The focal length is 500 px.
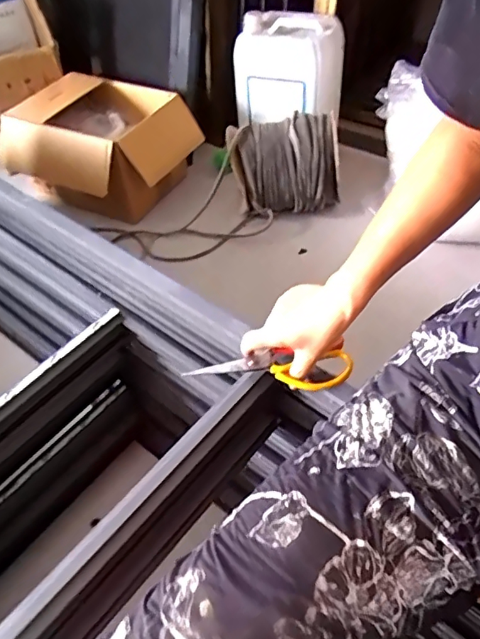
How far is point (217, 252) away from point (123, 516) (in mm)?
973

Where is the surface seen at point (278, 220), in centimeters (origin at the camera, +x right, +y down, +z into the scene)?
(11.0, -28.4, 143.6)

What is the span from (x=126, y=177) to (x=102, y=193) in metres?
0.089

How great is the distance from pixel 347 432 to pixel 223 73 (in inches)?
57.70

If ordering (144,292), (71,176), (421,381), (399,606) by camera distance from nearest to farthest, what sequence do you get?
(399,606) → (421,381) → (144,292) → (71,176)

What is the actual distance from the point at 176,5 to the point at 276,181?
1.871 ft

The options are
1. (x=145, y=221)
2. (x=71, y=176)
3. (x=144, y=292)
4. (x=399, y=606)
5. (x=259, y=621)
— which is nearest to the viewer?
(x=259, y=621)

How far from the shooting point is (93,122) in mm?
1528

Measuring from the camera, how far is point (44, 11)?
1.504m

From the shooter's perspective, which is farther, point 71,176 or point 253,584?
point 71,176

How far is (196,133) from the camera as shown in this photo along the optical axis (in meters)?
1.494

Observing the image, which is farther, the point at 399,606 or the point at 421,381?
the point at 421,381

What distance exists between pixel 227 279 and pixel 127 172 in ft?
1.329

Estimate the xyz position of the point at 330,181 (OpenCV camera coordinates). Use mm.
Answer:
(247, -376, 1372)

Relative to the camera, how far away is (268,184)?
135.5 centimetres

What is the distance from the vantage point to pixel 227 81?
1625 mm

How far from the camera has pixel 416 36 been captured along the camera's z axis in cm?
197.0

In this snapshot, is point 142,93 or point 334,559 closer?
point 334,559

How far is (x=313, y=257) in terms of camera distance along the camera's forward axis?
1442mm

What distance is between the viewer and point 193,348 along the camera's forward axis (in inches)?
30.20

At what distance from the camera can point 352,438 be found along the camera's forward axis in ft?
1.358

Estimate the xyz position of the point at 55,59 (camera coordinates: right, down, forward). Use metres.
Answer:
(-0.574, -0.811, 1.567)

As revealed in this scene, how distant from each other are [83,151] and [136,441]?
765 mm
